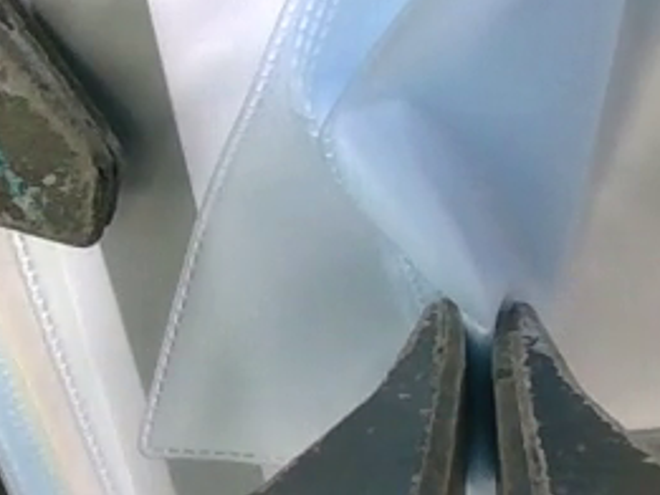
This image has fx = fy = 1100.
Question: Estimate depth: pixel column 69, row 41.
a. 266 millimeters
b. 133 millimeters
Answer: b

Question: distance camera pixel column 79, row 208
a. 130 millimeters
b. 220 millimeters
Answer: a

Question: How far is pixel column 628, row 167 from me, looking through this camera?
a. 93 millimeters
b. 136 millimeters
Answer: b

Question: How far does pixel column 570, row 377 lie from the point of view of this shot?
a. 112 millimeters
b. 64 millimeters
Answer: a

